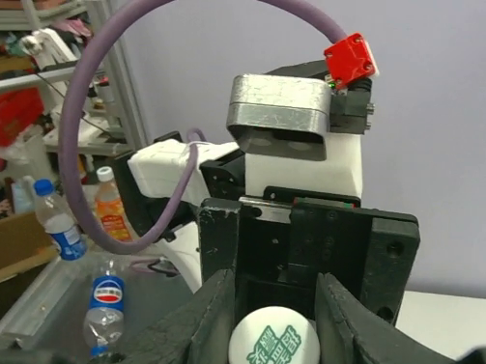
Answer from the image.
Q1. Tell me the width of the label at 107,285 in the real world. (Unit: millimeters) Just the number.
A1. 57

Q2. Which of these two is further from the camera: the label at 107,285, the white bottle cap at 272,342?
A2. label

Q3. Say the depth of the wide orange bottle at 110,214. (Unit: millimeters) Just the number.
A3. 891

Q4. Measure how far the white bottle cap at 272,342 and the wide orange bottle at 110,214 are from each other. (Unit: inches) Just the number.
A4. 33.3

